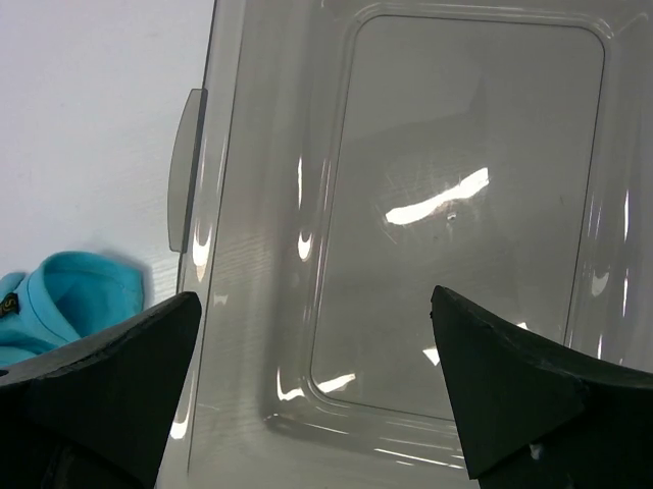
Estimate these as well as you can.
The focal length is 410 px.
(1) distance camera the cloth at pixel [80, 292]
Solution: 308 mm.
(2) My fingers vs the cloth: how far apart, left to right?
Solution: 186 mm to the left.
